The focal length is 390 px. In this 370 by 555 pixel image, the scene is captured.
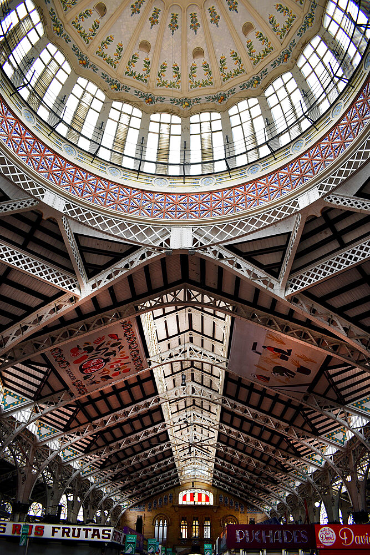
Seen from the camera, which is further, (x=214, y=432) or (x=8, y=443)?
(x=214, y=432)

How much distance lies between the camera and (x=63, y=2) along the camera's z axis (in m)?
18.4

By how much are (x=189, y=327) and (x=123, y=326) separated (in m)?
7.55

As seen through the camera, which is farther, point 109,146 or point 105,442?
point 105,442

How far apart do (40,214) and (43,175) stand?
1.80 meters

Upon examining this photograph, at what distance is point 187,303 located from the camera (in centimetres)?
2164

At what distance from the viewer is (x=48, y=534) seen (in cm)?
1460

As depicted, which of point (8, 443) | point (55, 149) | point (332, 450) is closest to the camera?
point (55, 149)

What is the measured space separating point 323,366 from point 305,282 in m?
8.41

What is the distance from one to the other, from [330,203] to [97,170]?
1116cm

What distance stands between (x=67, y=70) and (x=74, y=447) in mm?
31849

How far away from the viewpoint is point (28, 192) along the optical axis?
50.6 feet

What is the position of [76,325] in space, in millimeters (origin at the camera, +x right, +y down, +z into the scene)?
(-5897, 2602, 21000)

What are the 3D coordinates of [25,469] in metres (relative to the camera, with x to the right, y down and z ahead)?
(-11.90, 14.36, 28.94)

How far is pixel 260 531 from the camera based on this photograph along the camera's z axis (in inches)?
824

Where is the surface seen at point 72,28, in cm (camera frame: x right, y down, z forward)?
(-563, -1248, 1938)

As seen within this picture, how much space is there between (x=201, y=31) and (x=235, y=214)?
11.1 metres

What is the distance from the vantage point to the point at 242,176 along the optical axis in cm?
1969

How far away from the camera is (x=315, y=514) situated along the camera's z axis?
129 ft

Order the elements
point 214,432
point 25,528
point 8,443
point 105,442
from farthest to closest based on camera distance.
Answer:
point 214,432 → point 105,442 → point 8,443 → point 25,528

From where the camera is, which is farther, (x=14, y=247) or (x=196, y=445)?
(x=196, y=445)

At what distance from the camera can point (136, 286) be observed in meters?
21.0

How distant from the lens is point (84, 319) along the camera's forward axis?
21.0 m
